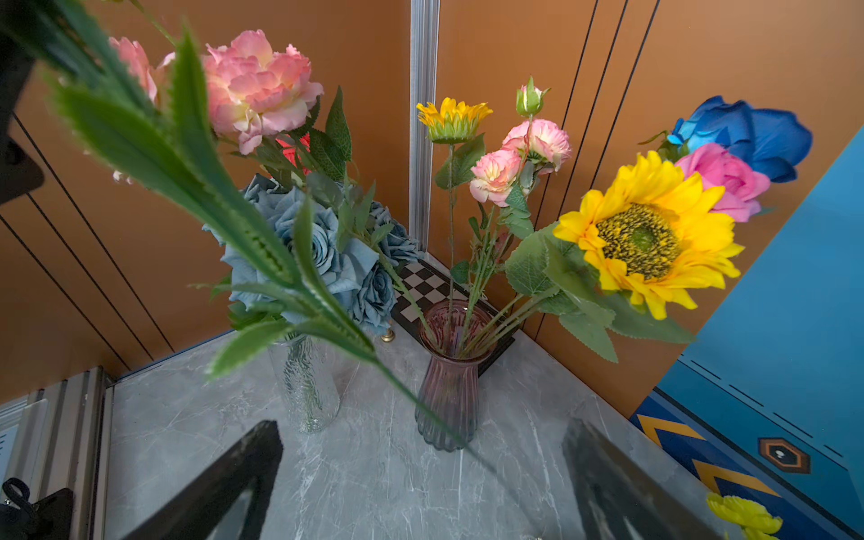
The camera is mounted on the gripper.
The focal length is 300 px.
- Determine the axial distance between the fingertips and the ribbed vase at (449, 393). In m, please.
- 0.226 metres.
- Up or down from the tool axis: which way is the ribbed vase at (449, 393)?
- Down.
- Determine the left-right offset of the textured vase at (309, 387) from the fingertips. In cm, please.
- Left: 16.7 centimetres.
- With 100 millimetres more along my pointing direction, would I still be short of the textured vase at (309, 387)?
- Yes.
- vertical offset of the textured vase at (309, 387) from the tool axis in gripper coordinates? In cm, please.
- Down: 25.8 centimetres.
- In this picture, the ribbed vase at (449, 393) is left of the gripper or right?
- Right.
